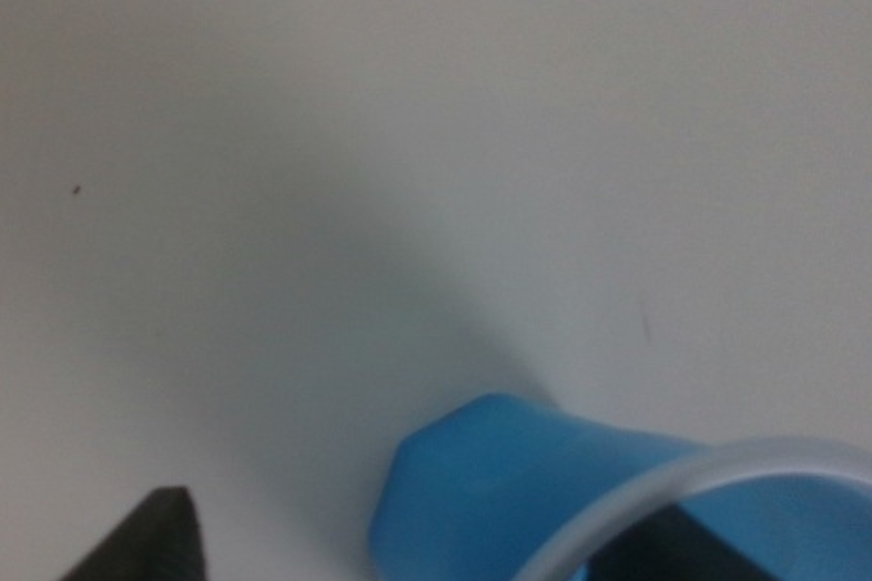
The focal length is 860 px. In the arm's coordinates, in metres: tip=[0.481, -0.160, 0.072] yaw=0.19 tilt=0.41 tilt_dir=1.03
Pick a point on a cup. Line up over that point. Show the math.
Cup: pixel (529, 507)
Spot straight below the gripper: (342, 469)
Error right in the picture ≈ 0.021 m
Error up in the picture ≈ 0.000 m
Picture right, in the arm's axes = (cos(yaw), sin(yaw)) = (cos(0.19), sin(0.19)) = (0.982, 0.189)
Picture up, in the arm's axes = (-sin(yaw), cos(yaw)) = (-0.189, 0.982)
Move = error right * picture right + error up * picture up = 0.021 * (0.982, 0.189) + 0.000 * (-0.189, 0.982) = (0.021, 0.004) m
Target = tip + move = (0.481, -0.160) + (0.021, 0.004) = (0.502, -0.156) m
Length of the move = sqrt(0.021^2 + 0.004^2) = 0.021 m
Lined up to begin with (within 0.02 m)? 0.021 >= 0.02, so no
